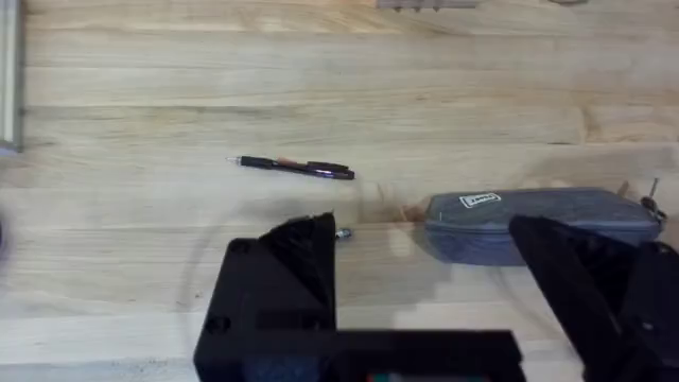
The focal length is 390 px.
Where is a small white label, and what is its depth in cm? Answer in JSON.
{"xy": [470, 201], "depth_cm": 40.0}
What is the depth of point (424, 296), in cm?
43.4
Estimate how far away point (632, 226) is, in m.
0.364
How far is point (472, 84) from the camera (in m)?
0.466
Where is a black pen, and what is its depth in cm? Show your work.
Pixel: (316, 169)
Opposite edges: (227, 158), (353, 173)
Span in pixels = sqrt((353 - 227)**2 + (173 - 158)**2) = 127 px
Real span ~ 14.4 cm
Distance from the camera = focal length * real span / span in pixels = 390 * 14.4 / 127 = 44.2 cm
